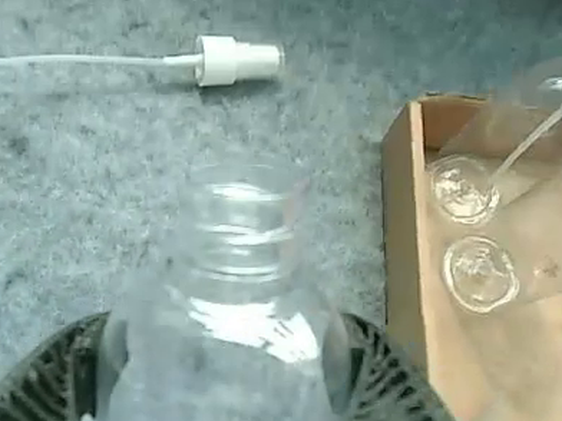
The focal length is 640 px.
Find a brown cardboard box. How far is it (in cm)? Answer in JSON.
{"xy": [544, 410], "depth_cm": 28.2}
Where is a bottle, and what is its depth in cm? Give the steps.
Pixel: (225, 357)
Endpoints: (99, 359), (350, 359)
Apparent size = 350 − 99 = 251 px
True size ≈ 4.3 cm
Distance = focal length × true size / apparent size = 640 × 4.3 / 251 = 11.0 cm
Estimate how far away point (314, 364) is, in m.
0.108
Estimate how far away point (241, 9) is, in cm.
33.1
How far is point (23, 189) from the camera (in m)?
0.287
